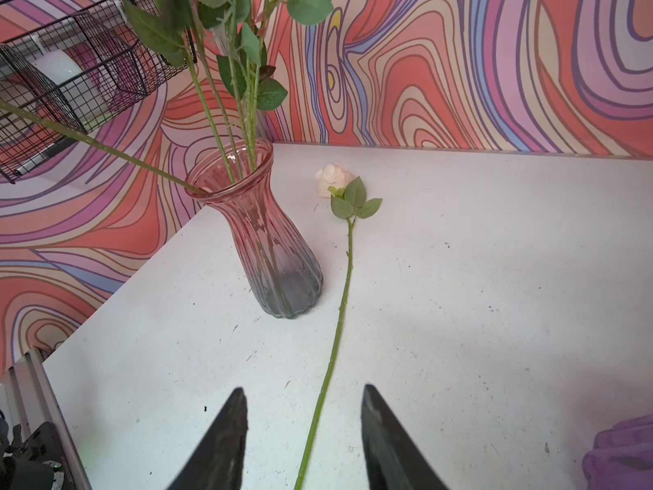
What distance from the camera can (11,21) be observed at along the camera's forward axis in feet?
1.242

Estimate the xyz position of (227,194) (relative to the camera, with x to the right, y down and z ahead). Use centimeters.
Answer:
(-9.1, -4.3, 24.1)

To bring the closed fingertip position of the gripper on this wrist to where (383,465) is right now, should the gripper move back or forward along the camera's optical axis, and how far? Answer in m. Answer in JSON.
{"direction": "back", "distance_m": 0.022}

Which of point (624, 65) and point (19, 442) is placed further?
point (624, 65)

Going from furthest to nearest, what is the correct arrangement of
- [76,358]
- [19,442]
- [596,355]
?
[76,358] → [19,442] → [596,355]

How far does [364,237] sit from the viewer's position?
18.14 inches

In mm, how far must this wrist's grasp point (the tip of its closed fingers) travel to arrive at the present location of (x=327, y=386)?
249

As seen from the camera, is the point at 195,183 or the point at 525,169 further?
the point at 525,169

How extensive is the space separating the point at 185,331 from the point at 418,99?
0.591m

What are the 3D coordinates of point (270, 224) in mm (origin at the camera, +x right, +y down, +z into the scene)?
(-65, -21, 303)

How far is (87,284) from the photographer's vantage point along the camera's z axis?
54.5cm

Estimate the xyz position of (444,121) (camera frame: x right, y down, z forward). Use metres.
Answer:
(0.227, -0.228, 0.567)

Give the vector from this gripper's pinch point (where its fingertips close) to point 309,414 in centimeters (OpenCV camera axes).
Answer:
(-0.9, 12.7, 21.1)

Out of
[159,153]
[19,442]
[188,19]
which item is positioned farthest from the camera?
[159,153]

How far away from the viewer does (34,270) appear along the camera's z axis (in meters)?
0.467

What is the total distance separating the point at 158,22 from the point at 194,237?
1.330 ft

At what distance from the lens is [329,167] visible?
1.676ft

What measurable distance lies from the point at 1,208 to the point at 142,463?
472 millimetres

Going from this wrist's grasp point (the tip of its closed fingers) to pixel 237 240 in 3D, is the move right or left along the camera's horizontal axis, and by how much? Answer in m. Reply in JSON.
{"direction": "left", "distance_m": 0.095}

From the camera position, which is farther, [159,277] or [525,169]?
[159,277]

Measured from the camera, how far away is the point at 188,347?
40.1 cm

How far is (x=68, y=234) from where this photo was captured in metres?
0.502

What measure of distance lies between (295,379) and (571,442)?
0.255 meters

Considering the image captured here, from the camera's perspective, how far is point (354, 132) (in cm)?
68.7

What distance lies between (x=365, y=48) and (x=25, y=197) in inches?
27.14

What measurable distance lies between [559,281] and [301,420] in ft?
1.078

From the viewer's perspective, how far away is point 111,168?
1.765ft
